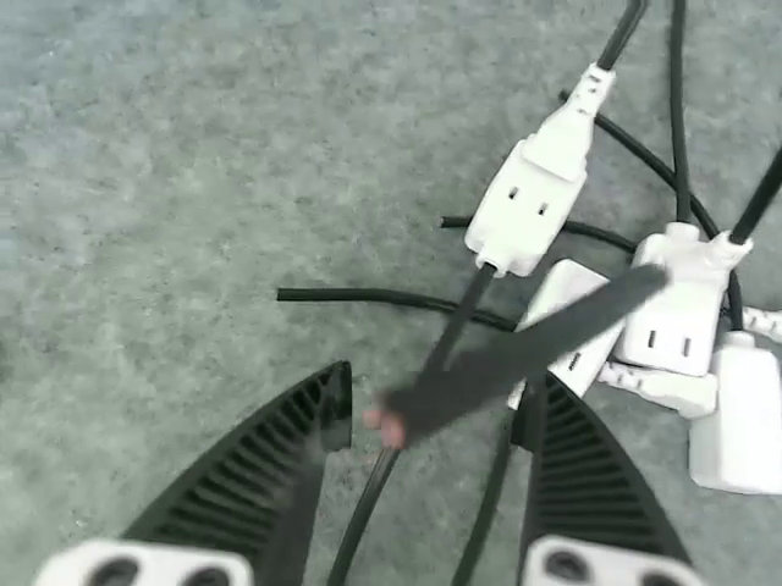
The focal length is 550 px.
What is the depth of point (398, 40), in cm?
24.0
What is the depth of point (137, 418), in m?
0.198
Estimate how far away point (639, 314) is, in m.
0.204
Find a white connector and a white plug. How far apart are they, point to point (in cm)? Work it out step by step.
White connector: pixel (528, 202), depth ≈ 19.9 cm
White plug: pixel (690, 396), depth ≈ 19.9 cm
Difference across the image ≈ 9.1 cm
Depth difference = 19.9 - 19.9 = 0.0 cm
Straight-line distance = √(difference across the image² + depth difference²) = √(9.1² + 0.0²) = 9.1 cm
